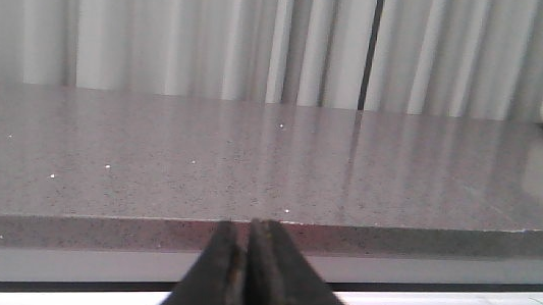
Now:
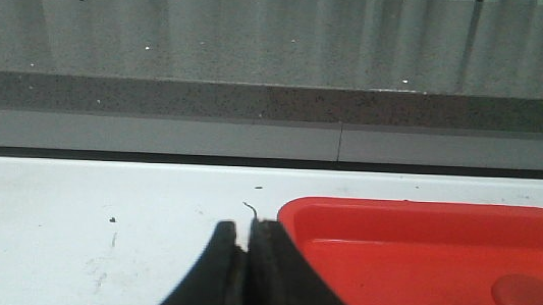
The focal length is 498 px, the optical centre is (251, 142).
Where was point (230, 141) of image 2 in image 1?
[131, 268]
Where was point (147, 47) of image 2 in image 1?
[52, 174]
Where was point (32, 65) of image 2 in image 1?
out of view
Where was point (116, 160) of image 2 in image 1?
[16, 291]
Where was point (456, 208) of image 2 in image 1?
out of view
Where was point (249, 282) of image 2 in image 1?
on the gripper
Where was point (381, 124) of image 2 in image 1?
hidden
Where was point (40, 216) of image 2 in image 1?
out of view
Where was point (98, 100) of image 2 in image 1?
[1, 236]
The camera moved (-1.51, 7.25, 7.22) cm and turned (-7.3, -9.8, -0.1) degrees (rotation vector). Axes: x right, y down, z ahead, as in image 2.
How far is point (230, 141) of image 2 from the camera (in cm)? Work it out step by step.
In image 1: (131, 268)
Lens distortion: small
Without the rotation = (131, 268) rotated by (7.3, 9.8, 0.1) degrees = (220, 200)
Parallax in y = 200 - 141 = 59 px
Pixels from centre = 200 - 142 = 58 px
Depth = (focal length * move down - pixels from centre * move ahead) / parallax = (498 * 7.25 - 58 * 7.22) / 59 = (3610.5 - 418.76) / 59 = 3191.74 / 59 = 54.1 cm
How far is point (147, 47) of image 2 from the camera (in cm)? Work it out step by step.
In image 1: (52, 174)
Lens distortion: small
Without the rotation = (52, 174) rotated by (7.3, 9.8, 0.1) degrees = (145, 110)
Parallax in y = 110 - 47 = 63 px
Pixels from centre = 110 - 142 = -32 px
Depth = (focal length * move down - pixels from centre * move ahead) / parallax = (498 * 7.25 - (-32) * 7.22) / 63 = (3610.5 - (-231.04)) / 63 = 3841.54 / 63 = 61.0 cm
